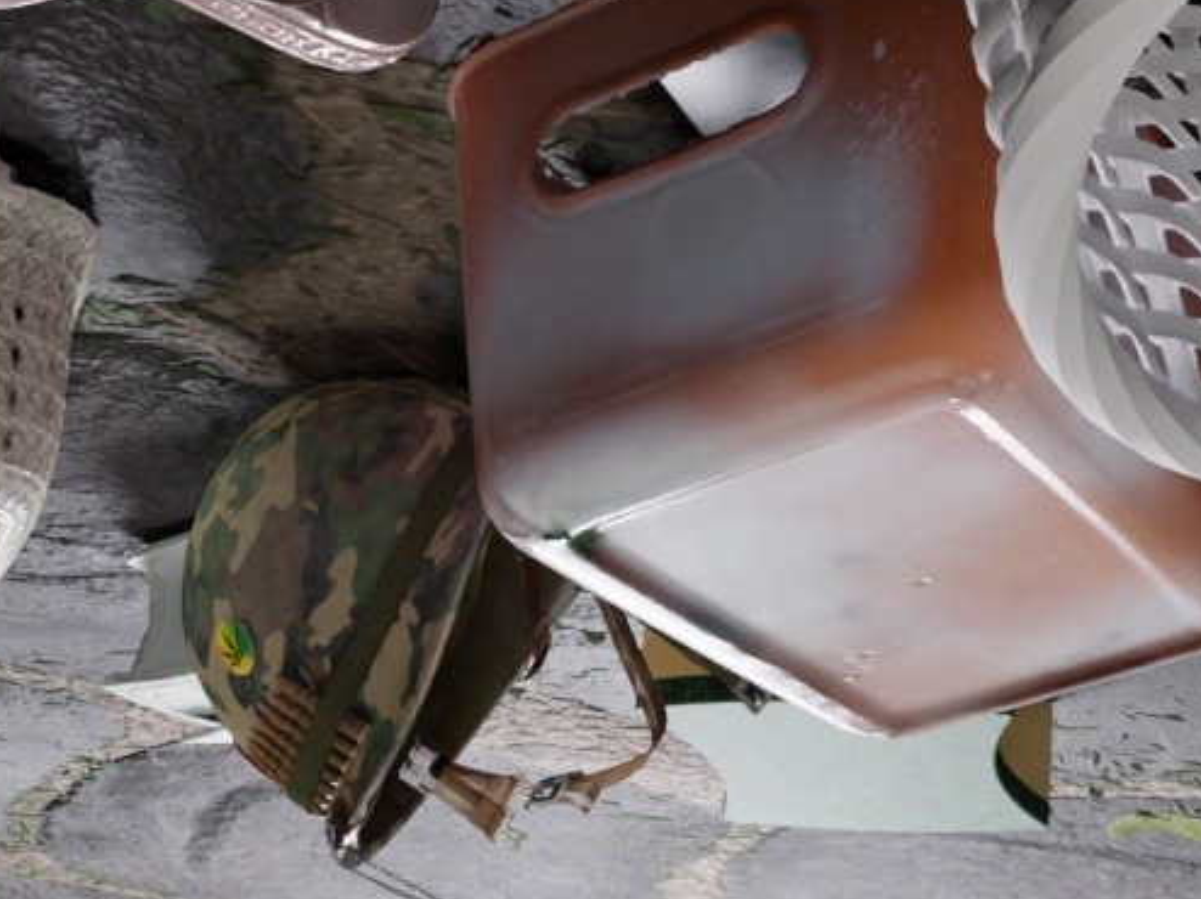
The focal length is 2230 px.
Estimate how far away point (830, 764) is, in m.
1.194
